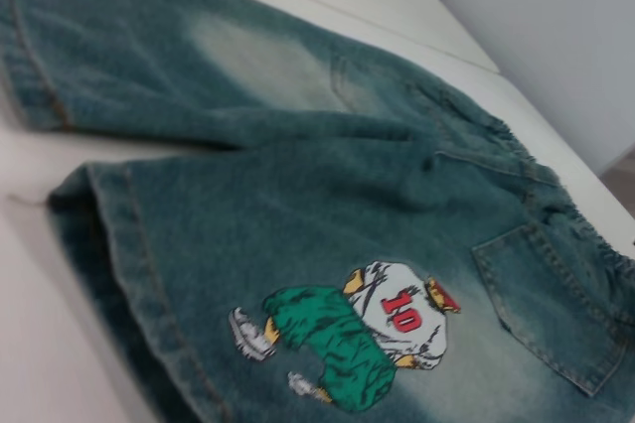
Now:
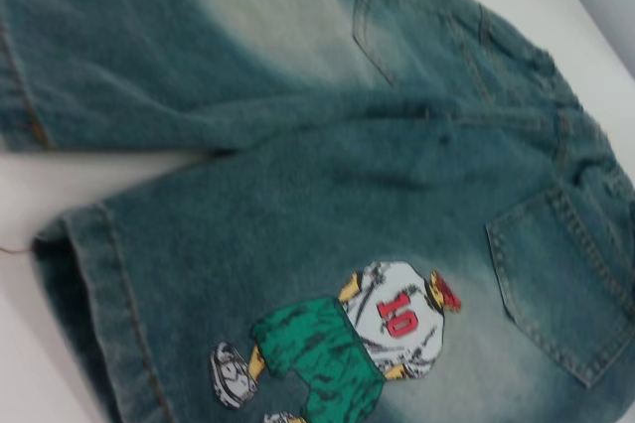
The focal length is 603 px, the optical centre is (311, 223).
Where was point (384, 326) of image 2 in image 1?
[389, 320]
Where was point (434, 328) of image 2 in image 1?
[438, 327]
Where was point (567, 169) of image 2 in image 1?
[537, 212]
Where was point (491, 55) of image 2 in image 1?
[454, 119]
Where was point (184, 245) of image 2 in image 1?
[195, 223]
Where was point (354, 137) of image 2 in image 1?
[346, 150]
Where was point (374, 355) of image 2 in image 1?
[383, 345]
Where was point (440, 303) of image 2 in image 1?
[441, 304]
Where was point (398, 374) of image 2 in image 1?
[409, 364]
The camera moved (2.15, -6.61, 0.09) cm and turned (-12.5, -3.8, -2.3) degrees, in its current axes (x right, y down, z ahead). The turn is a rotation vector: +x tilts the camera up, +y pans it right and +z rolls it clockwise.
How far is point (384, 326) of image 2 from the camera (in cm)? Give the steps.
Same point in image 1: (389, 320)
Lens distortion: small
With the camera's turn undone = (389, 320) rotated by (12.5, 3.8, 2.3) degrees = (428, 192)
Shift in y = 192 - 326 = -134 px
Pixels from centre = 192 - 223 = -31 px
Depth = (focal length * move down - pixels from centre * move ahead) / shift = (603 * (-6.61) - (-31) * 0.09) / (-134) = (-3985.83 - (-2.79)) / (-134) = -3983.04 / (-134) = 29.7 cm
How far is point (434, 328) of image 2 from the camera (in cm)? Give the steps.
Same point in image 1: (438, 327)
Lens distortion: small
With the camera's turn undone = (438, 327) rotated by (12.5, 3.8, 2.3) degrees = (477, 201)
Shift in y = 201 - 328 = -127 px
Pixels from centre = 201 - 223 = -22 px
Depth = (focal length * move down - pixels from centre * move ahead) / shift = (603 * (-6.61) - (-22) * 0.09) / (-127) = (-3985.83 - (-1.98)) / (-127) = -3983.85 / (-127) = 31.4 cm
